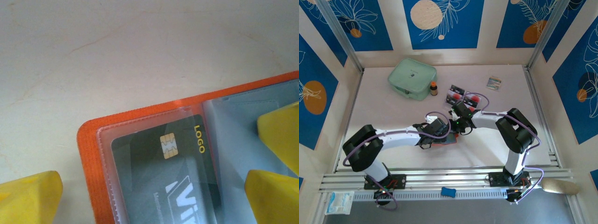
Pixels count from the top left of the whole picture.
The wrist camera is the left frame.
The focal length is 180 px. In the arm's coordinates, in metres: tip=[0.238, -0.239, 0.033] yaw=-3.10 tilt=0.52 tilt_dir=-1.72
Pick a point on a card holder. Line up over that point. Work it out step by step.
Card holder: pixel (88, 154)
Going straight down, the gripper lands at: (152, 179)
Offset right in the picture ≈ -0.029 m
Offset up in the picture ≈ 0.016 m
Picture right, in the arm's axes = (cos(yaw), sin(yaw)) = (cos(-3.10), sin(-3.10)) = (-0.999, -0.042)
Picture up, in the arm's axes = (-sin(yaw), cos(yaw)) = (0.042, -0.999)
Move = offset right · picture right + offset up · picture up = -0.029 · (-0.999, -0.042) + 0.016 · (0.042, -0.999) = (0.030, -0.015) m
Target = tip + move = (0.238, -0.239) + (0.030, -0.015) = (0.268, -0.254) m
Length of the move = √(0.030² + (-0.015)²) = 0.034 m
Lined up already (within 0.02 m)? 0.034 ≥ 0.02, so no
